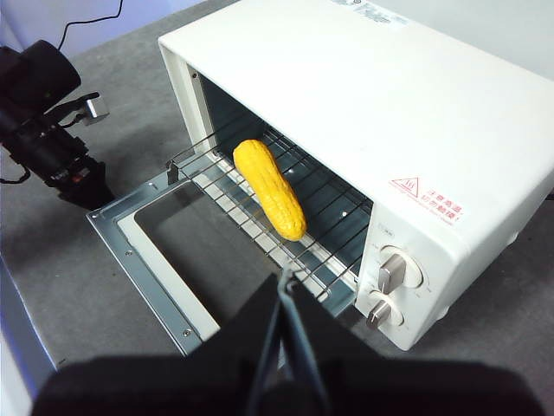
Locate an open door with one point. column 147, row 261
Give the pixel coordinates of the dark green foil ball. Not in the image.
How far is the oven @ column 364, row 96 from me, looking through this camera? 33.1 centimetres.
Point to the corn. column 269, row 189
Determine the distance from the point at column 242, row 34 to the point at column 149, row 260. 27.9 centimetres.
Taking depth into account, what's the distance between the point at column 286, row 72 and the point at column 468, row 63? 16.3 centimetres.
